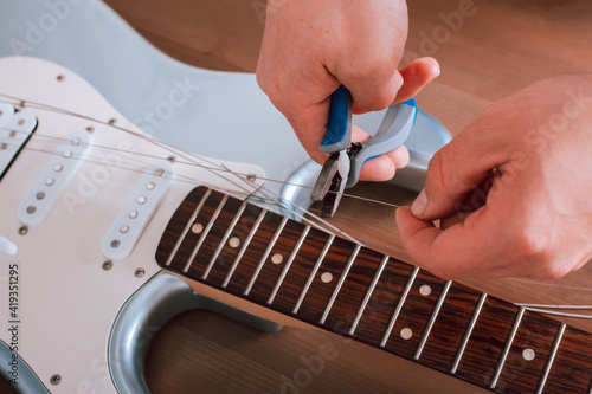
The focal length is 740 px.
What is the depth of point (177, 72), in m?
0.535
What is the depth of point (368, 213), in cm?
51.5
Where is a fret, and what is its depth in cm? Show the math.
Pixel: (326, 281)
Endpoints: (306, 320), (346, 240)
Apparent size = √((346 - 306)² + (320 - 240)²) = 89 px
True size ≈ 5.2 cm
Distance = focal length · true size / apparent size = 740 · 5.2 / 89 = 43.2 cm
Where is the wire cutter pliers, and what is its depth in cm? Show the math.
Pixel: (355, 152)
Endpoints: (311, 199), (411, 98)
Apparent size = √((411 - 311)² + (199 - 98)²) = 142 px
True size ≈ 8.0 cm
Distance = focal length · true size / apparent size = 740 · 8.0 / 142 = 41.7 cm
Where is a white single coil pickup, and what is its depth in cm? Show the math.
Pixel: (137, 211)
Endpoints: (108, 258), (168, 161)
Apparent size = √((168 - 108)² + (258 - 161)²) = 114 px
True size ≈ 7.3 cm
Distance = focal length · true size / apparent size = 740 · 7.3 / 114 = 47.4 cm
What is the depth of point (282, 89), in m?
0.396
